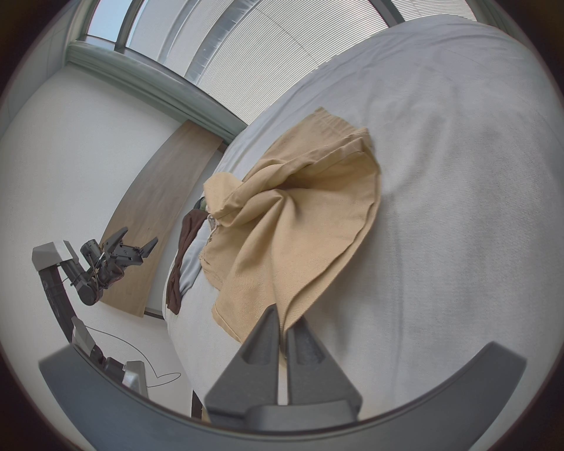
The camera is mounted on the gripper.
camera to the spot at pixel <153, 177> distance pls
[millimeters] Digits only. 811
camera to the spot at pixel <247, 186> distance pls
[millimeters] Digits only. 207
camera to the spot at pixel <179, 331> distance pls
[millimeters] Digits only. 363
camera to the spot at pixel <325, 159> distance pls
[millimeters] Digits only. 137
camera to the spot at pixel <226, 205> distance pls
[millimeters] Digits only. 244
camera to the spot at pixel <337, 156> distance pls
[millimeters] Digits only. 130
